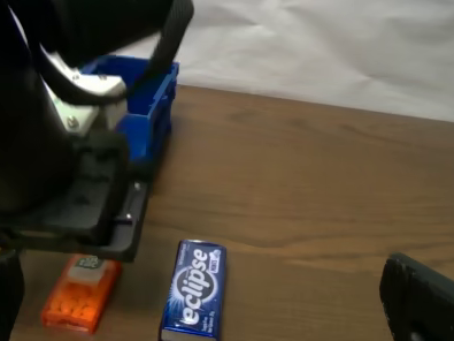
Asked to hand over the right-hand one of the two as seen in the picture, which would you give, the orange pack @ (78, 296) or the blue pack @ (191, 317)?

the blue pack

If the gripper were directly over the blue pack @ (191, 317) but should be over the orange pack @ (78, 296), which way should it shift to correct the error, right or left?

left

